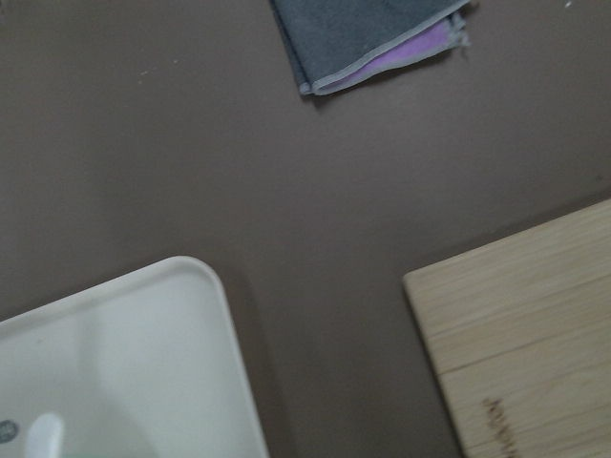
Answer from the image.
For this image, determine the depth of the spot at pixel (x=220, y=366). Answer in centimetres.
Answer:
Somewhere near 31.2 cm.
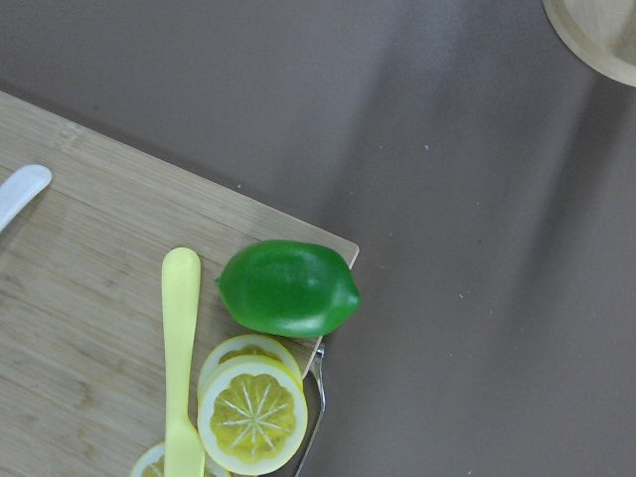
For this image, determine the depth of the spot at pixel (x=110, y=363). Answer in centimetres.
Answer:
Somewhere near 26.4 cm.
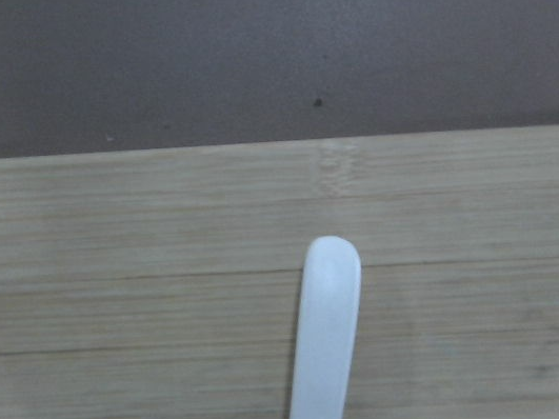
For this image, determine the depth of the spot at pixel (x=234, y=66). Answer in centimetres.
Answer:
Somewhere near 17.4 cm.
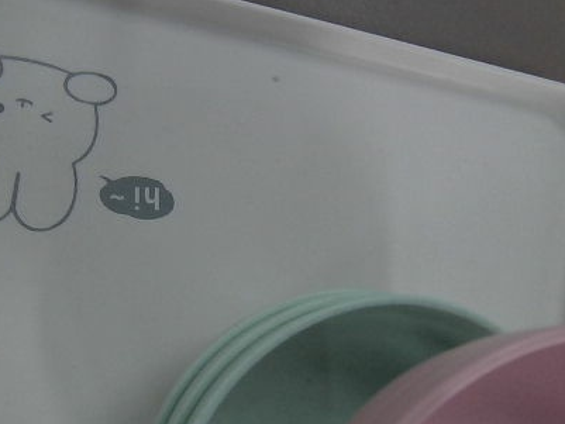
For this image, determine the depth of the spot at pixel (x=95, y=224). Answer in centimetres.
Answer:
Somewhere near 24.5 cm.
